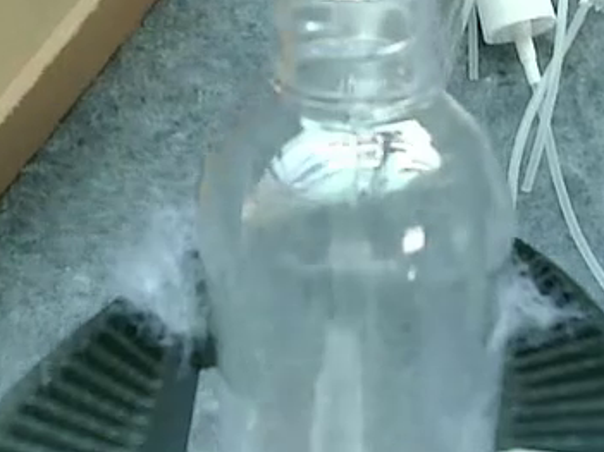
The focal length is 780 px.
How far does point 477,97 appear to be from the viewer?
0.253 m

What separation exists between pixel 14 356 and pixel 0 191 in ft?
0.170

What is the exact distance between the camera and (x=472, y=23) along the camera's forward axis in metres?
0.256

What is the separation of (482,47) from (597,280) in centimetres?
8.2

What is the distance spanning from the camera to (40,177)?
25.1 cm

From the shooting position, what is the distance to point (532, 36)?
0.255 meters

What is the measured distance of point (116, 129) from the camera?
25.3cm

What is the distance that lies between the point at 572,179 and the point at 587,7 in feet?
0.191

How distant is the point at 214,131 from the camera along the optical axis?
25.2cm

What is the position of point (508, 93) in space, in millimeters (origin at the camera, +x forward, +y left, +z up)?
(253, -67, 43)

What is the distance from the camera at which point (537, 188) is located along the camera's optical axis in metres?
0.250

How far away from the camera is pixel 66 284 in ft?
0.813

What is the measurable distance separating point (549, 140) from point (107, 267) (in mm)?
148

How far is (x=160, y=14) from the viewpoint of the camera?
257 millimetres

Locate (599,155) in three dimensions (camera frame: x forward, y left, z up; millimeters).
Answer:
(251, -95, 23)

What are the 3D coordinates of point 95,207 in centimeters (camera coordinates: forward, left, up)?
(25.0, 6.7, 0.6)
